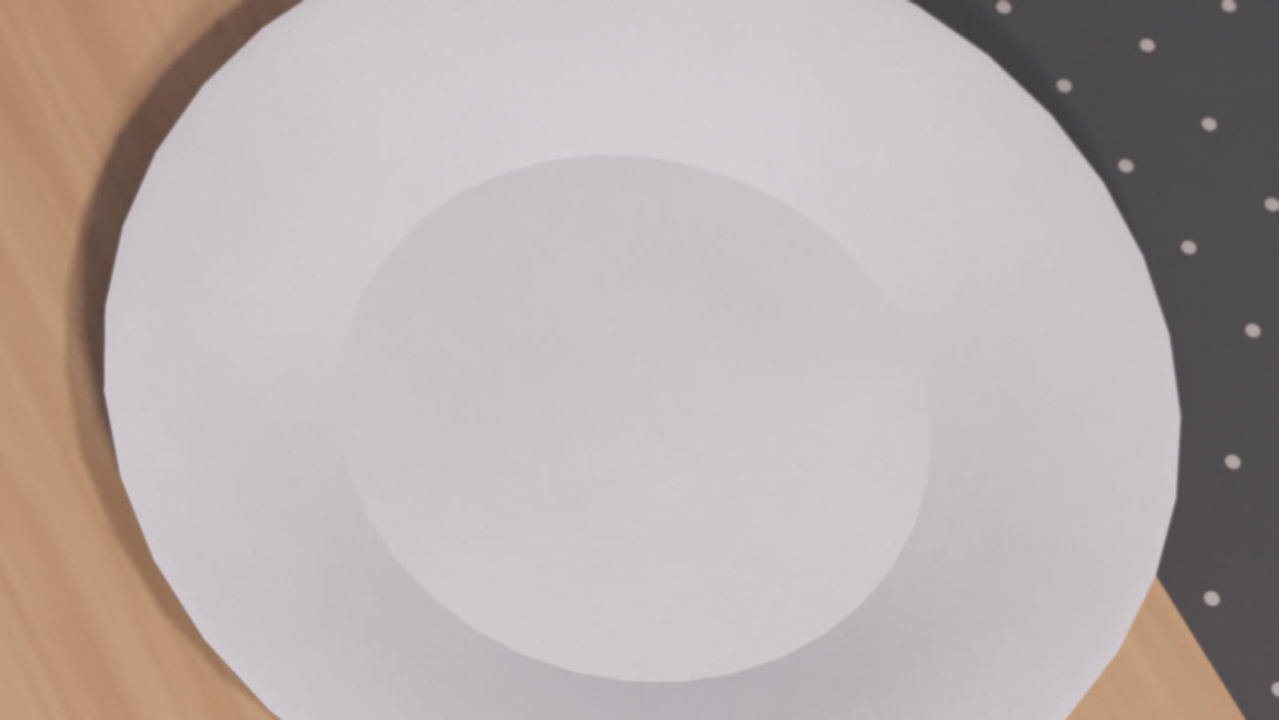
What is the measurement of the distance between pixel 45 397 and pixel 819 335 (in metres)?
0.122

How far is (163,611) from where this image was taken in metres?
0.592

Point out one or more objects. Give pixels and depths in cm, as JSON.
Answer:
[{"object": "plate", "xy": [639, 369], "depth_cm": 62.0}]

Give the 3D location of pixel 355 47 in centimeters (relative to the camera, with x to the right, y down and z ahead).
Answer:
(-4.5, -5.0, 62.7)

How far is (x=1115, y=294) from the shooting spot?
2.046 feet

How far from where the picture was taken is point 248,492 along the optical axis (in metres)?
0.590

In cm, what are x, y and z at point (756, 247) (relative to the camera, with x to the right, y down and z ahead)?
(1.9, -1.8, 63.4)

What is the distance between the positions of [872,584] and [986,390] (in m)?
0.038

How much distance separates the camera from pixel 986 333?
0.626 metres

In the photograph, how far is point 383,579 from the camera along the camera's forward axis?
0.592m

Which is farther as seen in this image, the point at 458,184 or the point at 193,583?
the point at 458,184

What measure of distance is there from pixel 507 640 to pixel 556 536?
0.064 ft

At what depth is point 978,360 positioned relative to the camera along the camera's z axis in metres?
0.625

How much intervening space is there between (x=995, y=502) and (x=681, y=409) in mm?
51

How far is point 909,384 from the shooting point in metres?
0.626

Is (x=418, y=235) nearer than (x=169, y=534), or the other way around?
(x=169, y=534)

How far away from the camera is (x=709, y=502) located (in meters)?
0.610
